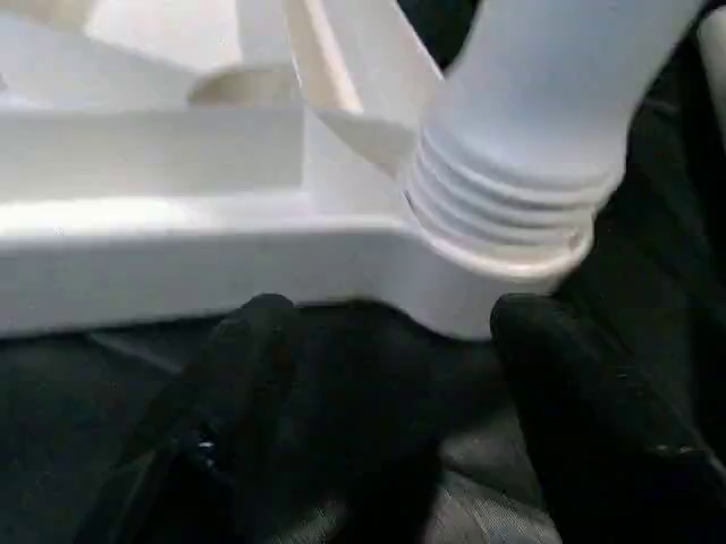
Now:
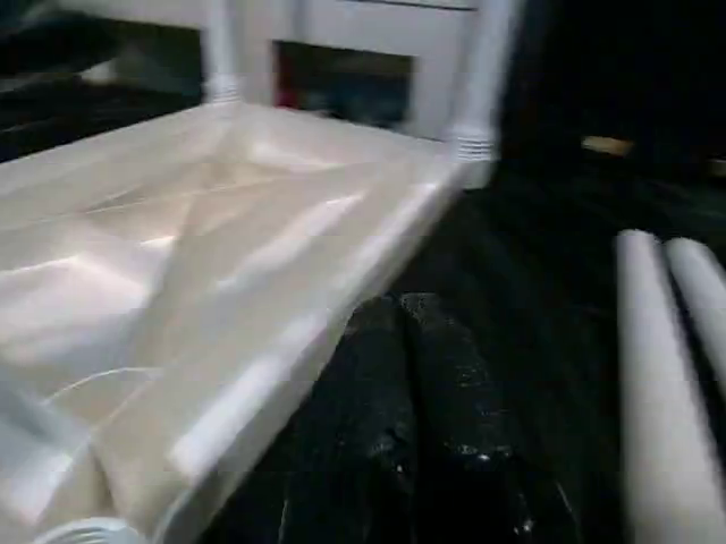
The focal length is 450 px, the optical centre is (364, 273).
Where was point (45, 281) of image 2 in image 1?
out of view
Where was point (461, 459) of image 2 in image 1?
on the gripper
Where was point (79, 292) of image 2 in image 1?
out of view
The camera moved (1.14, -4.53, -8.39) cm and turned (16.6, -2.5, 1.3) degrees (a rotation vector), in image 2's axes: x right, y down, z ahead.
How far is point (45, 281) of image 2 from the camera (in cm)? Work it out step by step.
Match in image 1: out of view, so can't triangulate
Depth by eye ≈ 33.8 cm
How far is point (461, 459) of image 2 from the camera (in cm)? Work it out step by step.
Match in image 1: it moves with the camera, so can't triangulate
Depth by eye ≈ 7.0 cm
